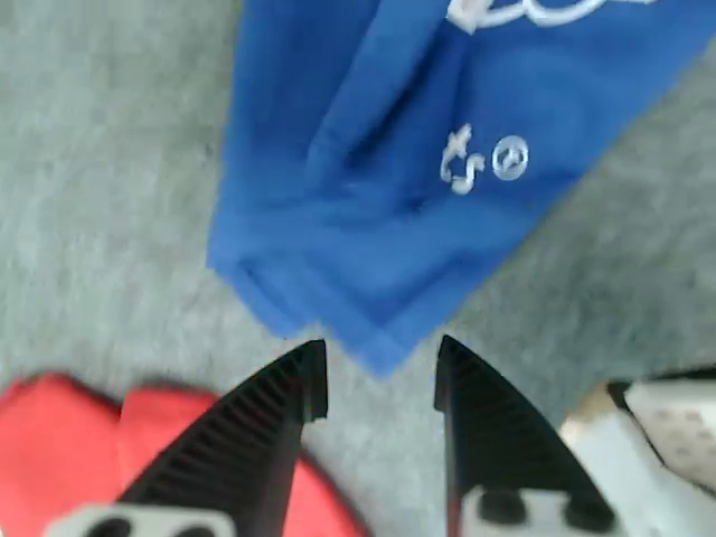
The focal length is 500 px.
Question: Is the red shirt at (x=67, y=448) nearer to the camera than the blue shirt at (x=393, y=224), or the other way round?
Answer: blue shirt

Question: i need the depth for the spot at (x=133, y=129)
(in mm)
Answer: 213

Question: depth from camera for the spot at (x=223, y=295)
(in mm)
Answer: 227

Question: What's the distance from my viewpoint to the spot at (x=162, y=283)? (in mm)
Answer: 230

